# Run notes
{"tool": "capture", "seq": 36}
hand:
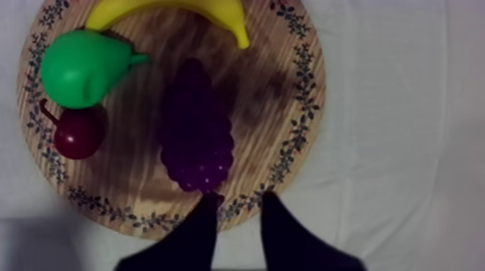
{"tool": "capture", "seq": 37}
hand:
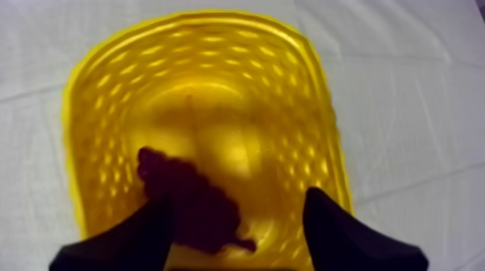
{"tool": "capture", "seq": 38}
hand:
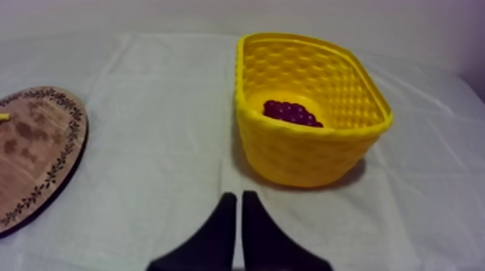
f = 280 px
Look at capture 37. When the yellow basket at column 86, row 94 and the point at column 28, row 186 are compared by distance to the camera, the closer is the yellow basket at column 86, row 94.
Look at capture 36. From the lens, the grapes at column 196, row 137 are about 0.219 m away.
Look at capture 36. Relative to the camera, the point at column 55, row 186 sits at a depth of 0.227 m.
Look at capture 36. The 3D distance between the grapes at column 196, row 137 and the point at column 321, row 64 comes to 0.142 m.
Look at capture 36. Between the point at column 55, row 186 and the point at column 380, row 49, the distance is 0.379 m.
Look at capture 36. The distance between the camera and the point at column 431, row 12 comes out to 0.291 m.
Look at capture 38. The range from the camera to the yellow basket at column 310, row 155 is 0.272 m.
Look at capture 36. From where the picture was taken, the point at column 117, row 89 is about 0.232 m away.
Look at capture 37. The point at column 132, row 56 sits 0.192 m from the camera.
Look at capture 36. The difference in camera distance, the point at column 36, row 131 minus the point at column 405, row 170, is -0.139 m.
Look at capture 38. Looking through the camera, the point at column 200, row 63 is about 0.507 m away.
